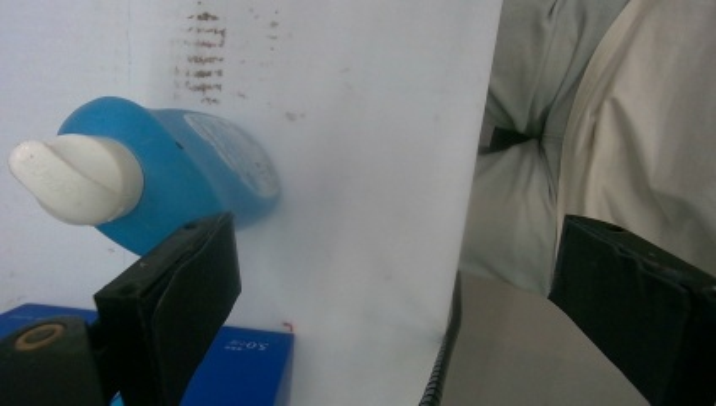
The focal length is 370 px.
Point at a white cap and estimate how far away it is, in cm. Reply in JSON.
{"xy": [78, 171], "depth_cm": 12.3}
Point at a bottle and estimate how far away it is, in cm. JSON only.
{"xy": [142, 170], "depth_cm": 14.3}
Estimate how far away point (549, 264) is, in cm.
43.3
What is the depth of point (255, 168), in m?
0.269
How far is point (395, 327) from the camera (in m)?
0.336
